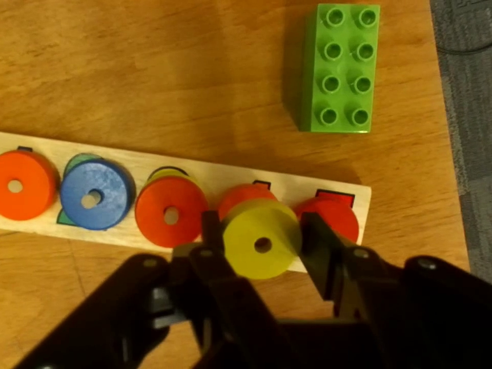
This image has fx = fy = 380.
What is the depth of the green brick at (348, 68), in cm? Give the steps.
Actual size ≈ 3.5 cm
Edge pixels: (304, 65), (374, 70)
Size in pixels = √((374 - 304)² + (70 - 65)²) = 70 px
Distance from the camera = focal length · actual size / size in pixels = 380 · 3.5 / 70 = 19.0 cm
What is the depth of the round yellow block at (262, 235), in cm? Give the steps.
Actual size ≈ 3.5 cm
Edge pixels: (259, 199), (266, 278)
Size in pixels = √((266 - 259)² + (278 - 199)²) = 79 px
Distance from the camera = focal length · actual size / size in pixels = 380 · 3.5 / 79 = 16.8 cm
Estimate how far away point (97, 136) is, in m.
0.21
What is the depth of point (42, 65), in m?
0.21
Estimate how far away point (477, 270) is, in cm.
112.2
